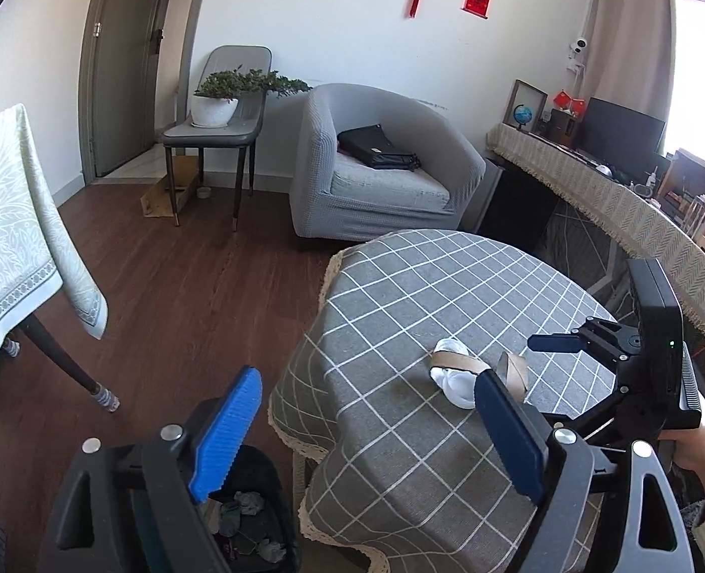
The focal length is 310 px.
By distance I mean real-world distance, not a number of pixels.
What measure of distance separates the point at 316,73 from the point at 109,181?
5.015 ft

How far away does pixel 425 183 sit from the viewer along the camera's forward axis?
1.156 meters

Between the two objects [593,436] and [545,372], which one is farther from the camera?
[545,372]

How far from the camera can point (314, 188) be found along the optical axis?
1.017 metres

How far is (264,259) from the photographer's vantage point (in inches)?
46.26

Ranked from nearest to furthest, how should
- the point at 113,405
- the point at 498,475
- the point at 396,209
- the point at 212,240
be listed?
the point at 498,475 < the point at 113,405 < the point at 396,209 < the point at 212,240

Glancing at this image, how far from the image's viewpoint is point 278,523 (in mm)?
487

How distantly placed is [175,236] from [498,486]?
139.2cm

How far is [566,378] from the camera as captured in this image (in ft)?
0.869

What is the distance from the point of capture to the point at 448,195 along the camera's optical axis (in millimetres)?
1152

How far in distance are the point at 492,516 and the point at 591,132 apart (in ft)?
6.267

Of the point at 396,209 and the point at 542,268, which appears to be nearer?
the point at 542,268

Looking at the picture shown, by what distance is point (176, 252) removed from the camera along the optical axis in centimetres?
110.0

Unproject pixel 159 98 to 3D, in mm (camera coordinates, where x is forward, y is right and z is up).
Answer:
(1911, -1688, 1611)

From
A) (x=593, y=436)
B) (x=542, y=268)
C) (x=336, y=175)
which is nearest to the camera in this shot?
(x=593, y=436)

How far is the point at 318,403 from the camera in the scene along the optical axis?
26.8 cm

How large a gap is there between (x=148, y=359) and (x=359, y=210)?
860 millimetres

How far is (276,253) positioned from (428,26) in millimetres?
1372

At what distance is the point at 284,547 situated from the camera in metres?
0.437

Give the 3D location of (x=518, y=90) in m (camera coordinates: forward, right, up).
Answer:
(1.308, 0.933, 1.125)

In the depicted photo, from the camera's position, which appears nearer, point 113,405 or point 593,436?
point 593,436

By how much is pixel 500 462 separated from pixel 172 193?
1.451 meters

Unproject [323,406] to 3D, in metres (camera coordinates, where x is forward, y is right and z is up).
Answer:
(0.266, -0.027, -0.109)
